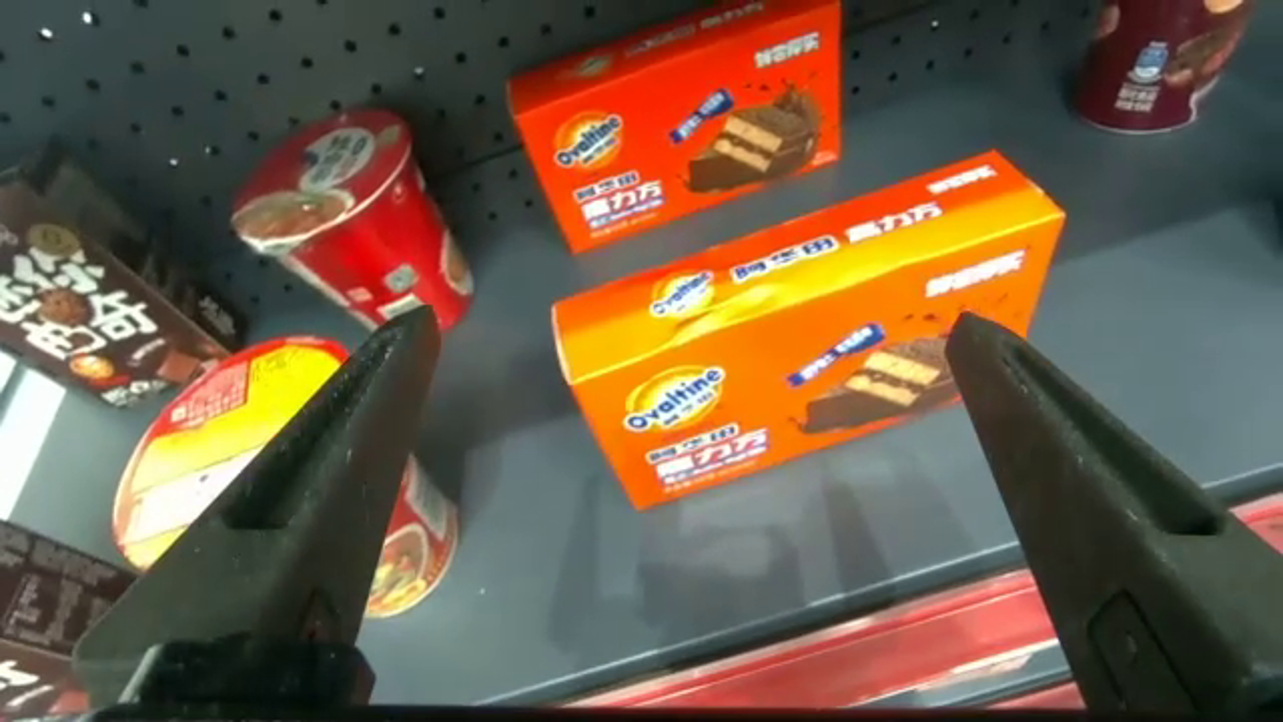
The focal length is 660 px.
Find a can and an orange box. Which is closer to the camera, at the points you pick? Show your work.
Can: pixel (335, 211), depth: about 30.8 cm
Orange box: pixel (750, 353), depth: about 23.3 cm
Depths: 23.3 < 30.8
Answer: orange box
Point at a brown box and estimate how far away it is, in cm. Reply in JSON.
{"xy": [113, 321], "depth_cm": 37.6}
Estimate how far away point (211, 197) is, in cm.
38.0
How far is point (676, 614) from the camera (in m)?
0.27
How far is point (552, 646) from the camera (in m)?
0.27
